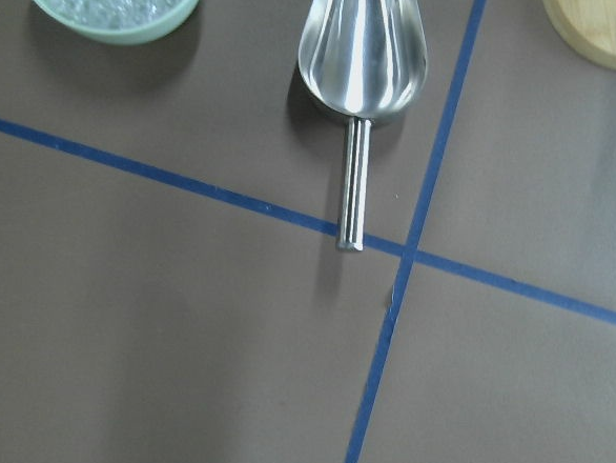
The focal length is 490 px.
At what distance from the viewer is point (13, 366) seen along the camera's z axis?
0.358 metres

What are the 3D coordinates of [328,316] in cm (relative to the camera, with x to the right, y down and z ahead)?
(1.6, 6.6, 37.7)

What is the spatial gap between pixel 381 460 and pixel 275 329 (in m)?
0.127

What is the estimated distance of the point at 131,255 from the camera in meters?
0.372

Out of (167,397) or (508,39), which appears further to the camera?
(508,39)

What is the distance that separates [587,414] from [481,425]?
0.086m

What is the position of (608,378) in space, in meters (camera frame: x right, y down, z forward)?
(0.240, 0.117, 0.387)

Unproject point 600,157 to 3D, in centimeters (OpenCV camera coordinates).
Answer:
(24.5, -6.2, 40.6)

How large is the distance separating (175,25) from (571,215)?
13.60 inches

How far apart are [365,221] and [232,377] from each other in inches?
6.20

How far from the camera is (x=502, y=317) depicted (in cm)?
38.6

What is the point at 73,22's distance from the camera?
334mm

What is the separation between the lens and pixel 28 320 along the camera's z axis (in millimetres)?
362

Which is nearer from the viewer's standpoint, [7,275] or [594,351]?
[7,275]

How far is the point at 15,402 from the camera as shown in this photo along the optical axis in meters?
0.356

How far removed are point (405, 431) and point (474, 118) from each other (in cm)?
25.7

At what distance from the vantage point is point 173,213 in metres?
0.377

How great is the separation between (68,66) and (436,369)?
37.4cm

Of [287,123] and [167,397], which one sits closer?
[167,397]

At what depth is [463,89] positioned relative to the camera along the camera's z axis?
404 millimetres

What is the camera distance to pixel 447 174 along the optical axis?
0.396 m
